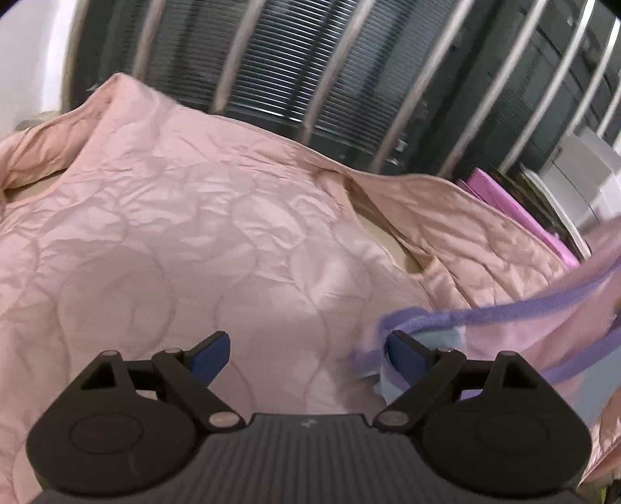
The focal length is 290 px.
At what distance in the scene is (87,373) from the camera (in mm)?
64

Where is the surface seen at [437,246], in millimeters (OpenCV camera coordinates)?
(159, -23, 340)

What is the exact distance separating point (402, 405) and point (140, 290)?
7.21 inches

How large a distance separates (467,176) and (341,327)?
1.412 ft

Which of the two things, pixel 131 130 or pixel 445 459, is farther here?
pixel 131 130

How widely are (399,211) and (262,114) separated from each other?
25.8 cm

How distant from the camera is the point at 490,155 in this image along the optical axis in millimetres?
468

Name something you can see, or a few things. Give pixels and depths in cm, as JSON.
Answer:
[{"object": "quilted pink blanket", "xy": [174, 232], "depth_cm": 23.1}]

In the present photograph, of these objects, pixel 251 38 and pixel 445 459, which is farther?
pixel 251 38

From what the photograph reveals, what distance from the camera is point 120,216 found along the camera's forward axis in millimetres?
215

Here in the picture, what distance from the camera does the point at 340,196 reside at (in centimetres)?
38.0

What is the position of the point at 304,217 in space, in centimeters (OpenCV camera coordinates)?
(-0.7, -5.2, 32.0)

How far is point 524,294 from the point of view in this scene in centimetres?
30.4

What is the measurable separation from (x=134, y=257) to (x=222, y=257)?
0.238 feet

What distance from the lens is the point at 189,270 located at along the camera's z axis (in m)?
0.209

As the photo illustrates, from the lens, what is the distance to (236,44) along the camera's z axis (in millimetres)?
289

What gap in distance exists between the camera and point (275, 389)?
0.555 feet

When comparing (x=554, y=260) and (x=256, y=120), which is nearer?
(x=554, y=260)
